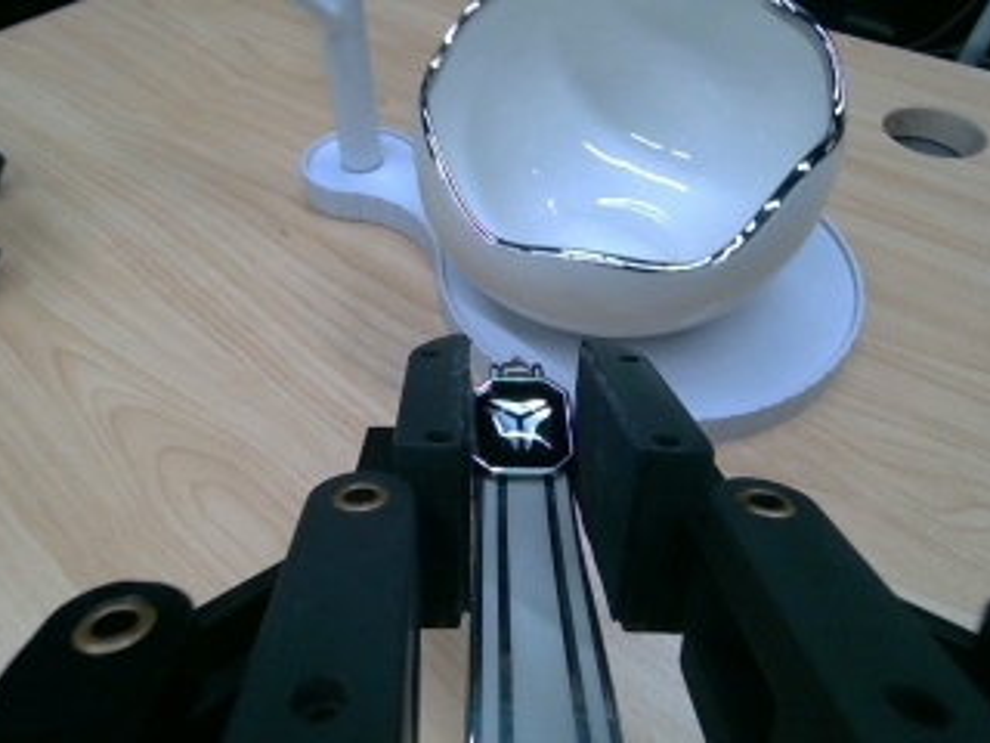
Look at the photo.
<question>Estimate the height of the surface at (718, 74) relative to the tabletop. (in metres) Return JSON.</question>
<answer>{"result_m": 0.077}</answer>
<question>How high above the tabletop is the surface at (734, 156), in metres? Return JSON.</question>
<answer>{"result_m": 0.055}</answer>
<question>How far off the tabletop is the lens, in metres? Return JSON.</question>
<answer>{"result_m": 0.198}</answer>
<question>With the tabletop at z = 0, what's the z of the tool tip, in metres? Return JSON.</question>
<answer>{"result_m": 0.107}</answer>
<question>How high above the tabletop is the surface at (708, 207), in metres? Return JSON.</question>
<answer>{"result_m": 0.037}</answer>
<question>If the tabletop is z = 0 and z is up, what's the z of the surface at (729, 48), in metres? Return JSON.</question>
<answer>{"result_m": 0.087}</answer>
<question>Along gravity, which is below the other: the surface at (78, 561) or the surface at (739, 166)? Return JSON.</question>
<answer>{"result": "surface at (78, 561)"}</answer>
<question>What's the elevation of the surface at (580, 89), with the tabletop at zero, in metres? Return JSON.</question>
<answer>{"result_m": 0.061}</answer>
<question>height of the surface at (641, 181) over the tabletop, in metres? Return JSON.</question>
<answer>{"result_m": 0.038}</answer>
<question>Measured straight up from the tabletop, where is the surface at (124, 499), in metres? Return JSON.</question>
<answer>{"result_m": 0.000}</answer>
